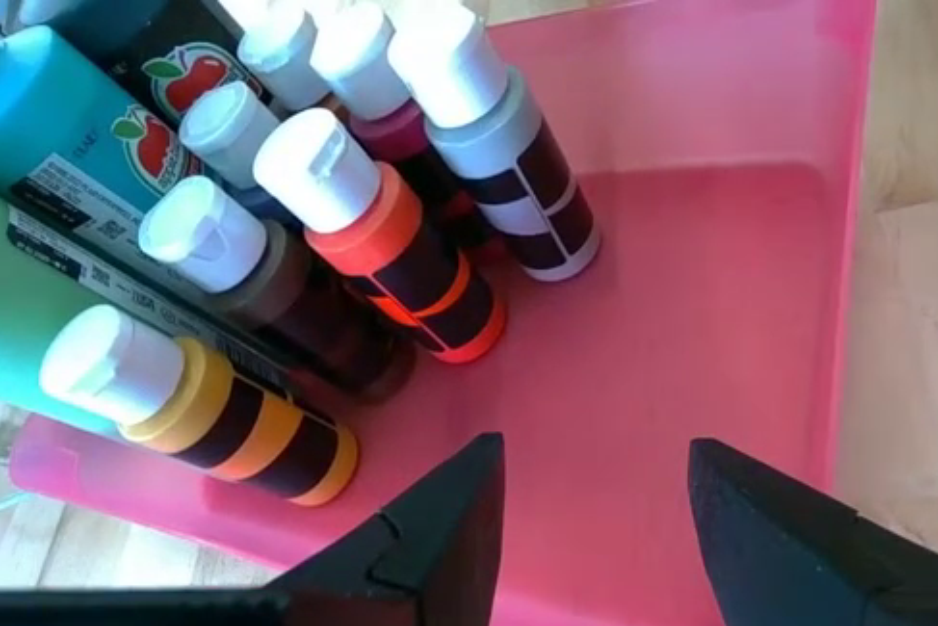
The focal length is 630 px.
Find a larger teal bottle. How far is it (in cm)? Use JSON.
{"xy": [37, 126], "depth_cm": 16.4}
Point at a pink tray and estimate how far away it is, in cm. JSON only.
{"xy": [678, 347], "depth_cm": 20.8}
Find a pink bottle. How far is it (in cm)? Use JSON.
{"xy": [349, 60], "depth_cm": 17.6}
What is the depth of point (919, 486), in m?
0.16
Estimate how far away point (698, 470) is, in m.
0.10
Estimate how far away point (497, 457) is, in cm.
9.7
